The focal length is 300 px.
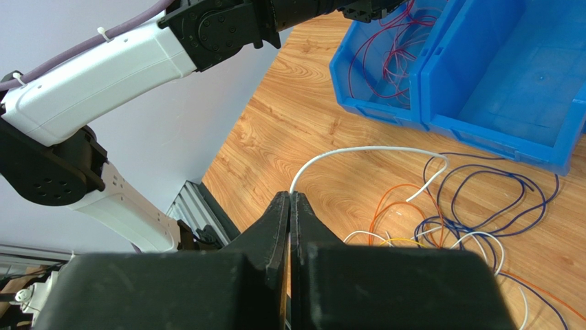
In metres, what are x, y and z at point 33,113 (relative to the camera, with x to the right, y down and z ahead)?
(-0.242, -0.047, 0.277)

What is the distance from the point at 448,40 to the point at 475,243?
23.7 cm

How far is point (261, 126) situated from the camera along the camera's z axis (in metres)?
0.718

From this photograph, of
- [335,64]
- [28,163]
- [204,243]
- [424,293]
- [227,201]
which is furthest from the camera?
[227,201]

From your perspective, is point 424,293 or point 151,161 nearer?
point 424,293

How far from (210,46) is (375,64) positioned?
32.0cm

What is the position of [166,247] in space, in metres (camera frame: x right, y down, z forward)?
(-0.206, 0.141, 0.491)

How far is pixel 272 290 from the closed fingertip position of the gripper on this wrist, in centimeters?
9.8

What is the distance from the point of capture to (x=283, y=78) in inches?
28.76

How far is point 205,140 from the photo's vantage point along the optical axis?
0.840m

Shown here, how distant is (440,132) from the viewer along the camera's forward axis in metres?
0.388

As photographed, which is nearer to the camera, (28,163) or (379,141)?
(28,163)

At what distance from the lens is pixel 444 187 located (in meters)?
0.389

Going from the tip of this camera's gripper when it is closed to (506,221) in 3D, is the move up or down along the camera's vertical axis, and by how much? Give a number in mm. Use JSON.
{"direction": "down", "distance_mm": 49}

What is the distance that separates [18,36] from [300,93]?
0.551 metres

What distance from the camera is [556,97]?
341 mm

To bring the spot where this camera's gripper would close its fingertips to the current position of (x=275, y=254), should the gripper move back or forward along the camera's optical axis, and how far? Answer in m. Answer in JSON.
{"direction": "back", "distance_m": 0.078}

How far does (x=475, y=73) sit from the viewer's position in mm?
390

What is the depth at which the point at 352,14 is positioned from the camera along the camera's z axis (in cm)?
34.5

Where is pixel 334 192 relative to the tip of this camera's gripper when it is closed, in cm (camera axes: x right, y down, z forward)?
(7.7, 3.2, 35.5)

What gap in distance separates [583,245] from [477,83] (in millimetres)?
225

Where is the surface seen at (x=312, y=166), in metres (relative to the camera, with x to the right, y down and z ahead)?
(0.044, 0.007, 0.560)

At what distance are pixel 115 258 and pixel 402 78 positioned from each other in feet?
1.732

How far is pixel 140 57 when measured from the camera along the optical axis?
273 millimetres

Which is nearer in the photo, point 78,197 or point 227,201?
point 78,197

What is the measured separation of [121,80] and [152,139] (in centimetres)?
51.4

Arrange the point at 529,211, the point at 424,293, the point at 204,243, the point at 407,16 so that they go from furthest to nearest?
1. the point at 204,243
2. the point at 407,16
3. the point at 529,211
4. the point at 424,293
